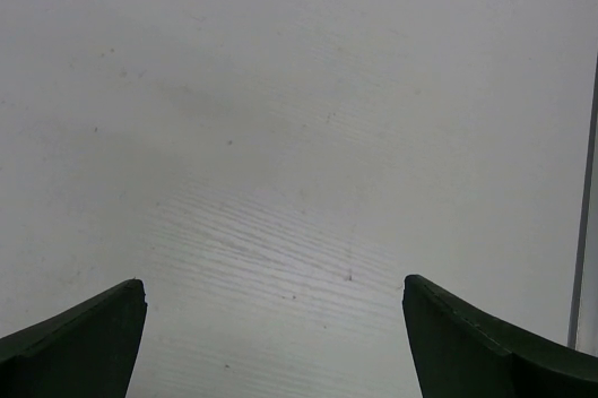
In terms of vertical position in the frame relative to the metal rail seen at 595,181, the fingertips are further down.
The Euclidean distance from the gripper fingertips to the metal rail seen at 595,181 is 14.1 inches.
